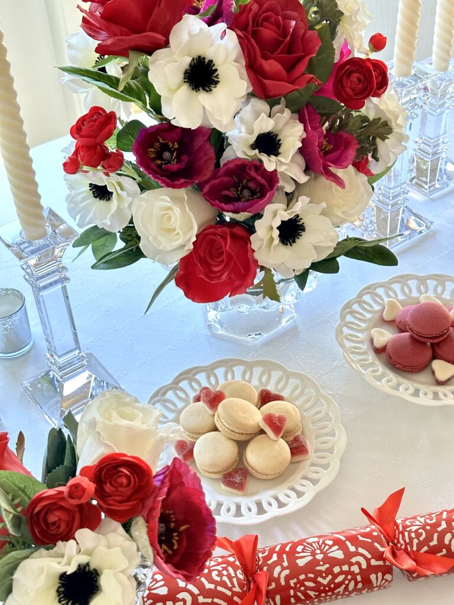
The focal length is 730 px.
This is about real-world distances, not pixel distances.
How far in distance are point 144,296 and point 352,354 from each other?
1.16 ft

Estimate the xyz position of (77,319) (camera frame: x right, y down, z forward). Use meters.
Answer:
(-0.23, 0.03, 1.15)

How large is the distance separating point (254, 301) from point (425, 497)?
1.19ft

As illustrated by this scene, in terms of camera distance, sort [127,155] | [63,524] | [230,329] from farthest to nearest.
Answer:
1. [127,155]
2. [230,329]
3. [63,524]

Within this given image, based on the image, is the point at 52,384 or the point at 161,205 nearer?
the point at 161,205

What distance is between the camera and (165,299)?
1.18m

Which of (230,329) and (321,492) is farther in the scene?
(230,329)

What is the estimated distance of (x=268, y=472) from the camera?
868mm

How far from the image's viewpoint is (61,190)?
4.51ft

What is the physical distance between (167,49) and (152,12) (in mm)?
38

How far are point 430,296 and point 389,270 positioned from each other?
0.12 m

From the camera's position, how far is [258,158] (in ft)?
2.58

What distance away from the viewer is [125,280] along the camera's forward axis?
121 centimetres

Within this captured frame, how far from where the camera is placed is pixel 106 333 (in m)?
1.12

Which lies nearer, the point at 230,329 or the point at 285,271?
the point at 285,271

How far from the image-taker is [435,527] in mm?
792

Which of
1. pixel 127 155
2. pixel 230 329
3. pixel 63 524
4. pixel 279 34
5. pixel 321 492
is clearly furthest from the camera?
pixel 127 155

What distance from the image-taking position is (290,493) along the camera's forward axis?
86 centimetres

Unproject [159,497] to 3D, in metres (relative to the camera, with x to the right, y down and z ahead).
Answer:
(-0.05, 0.15, 0.55)

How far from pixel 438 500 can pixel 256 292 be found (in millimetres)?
363

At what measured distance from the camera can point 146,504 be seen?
0.55 m

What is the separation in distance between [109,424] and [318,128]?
408 mm

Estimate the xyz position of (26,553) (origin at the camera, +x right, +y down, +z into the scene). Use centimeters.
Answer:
(-15, 19, 54)
